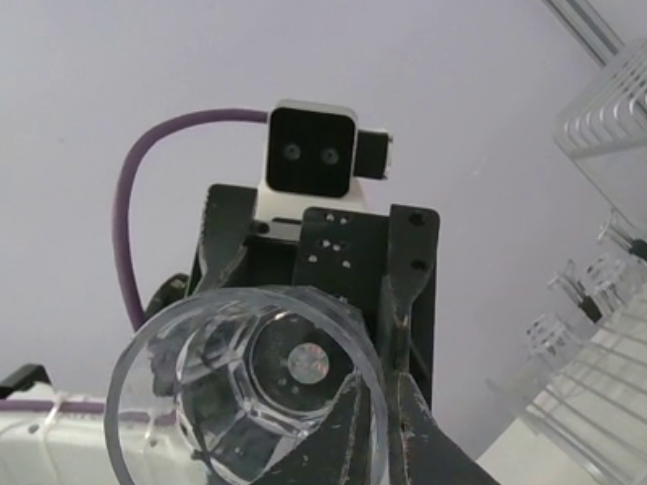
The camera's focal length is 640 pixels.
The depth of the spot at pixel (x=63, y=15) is 80.5 cm.
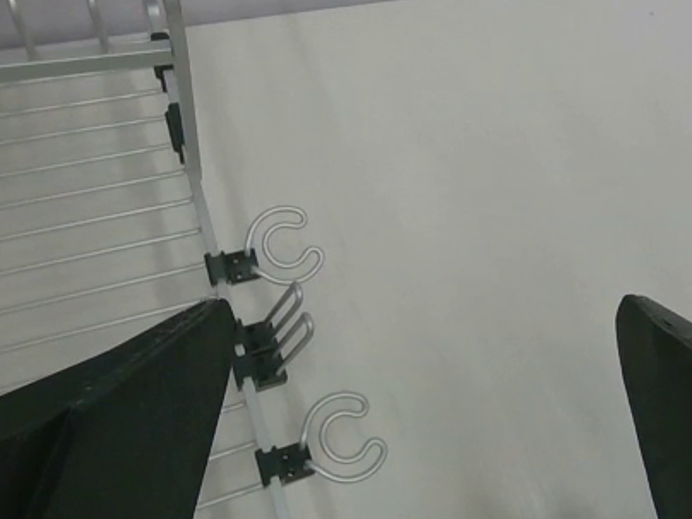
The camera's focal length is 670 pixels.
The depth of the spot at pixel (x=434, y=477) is 44.2 cm.
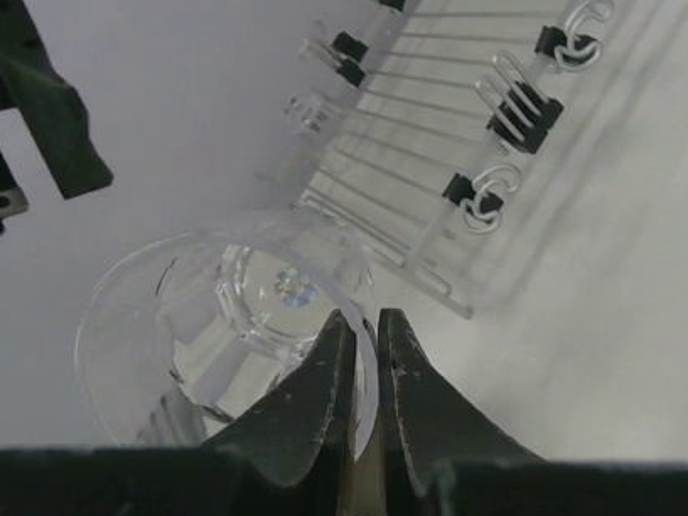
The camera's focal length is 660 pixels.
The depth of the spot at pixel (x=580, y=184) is 45.3 cm.
